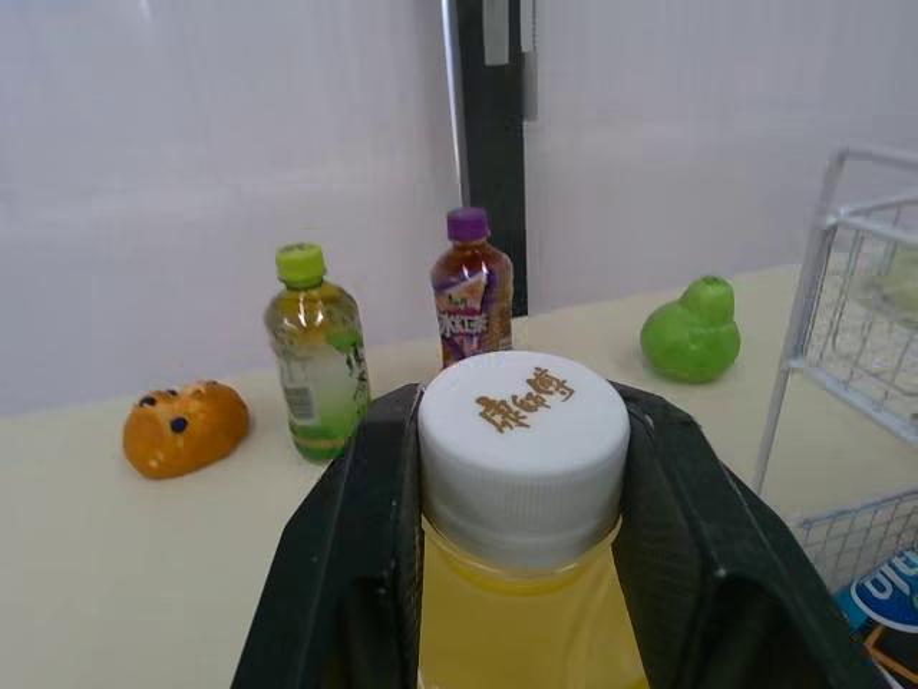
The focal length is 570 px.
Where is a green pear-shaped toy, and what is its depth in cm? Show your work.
Location: (692, 335)
Endpoints: (652, 369), (735, 307)
Apparent size = √((735 - 652)² + (369 - 307)²) = 104 px
Physical size ≈ 8.0 cm
Distance from the camera = focal length · physical size / apparent size = 570 · 8.0 / 104 = 43.8 cm
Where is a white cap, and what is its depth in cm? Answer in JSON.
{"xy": [524, 428], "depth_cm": 7.7}
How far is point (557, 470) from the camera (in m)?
0.071
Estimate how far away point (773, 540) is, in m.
0.061
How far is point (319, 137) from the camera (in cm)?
59.8
